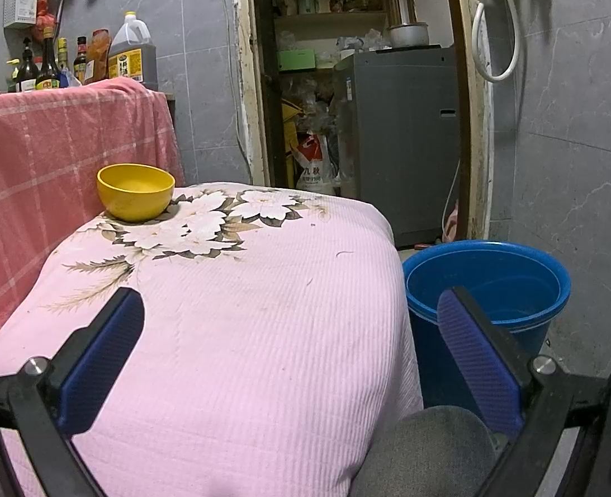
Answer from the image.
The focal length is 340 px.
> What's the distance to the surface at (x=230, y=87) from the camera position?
~87.7 cm
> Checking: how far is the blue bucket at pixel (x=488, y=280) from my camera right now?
~55.7 cm
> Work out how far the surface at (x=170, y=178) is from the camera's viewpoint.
~56.5 cm
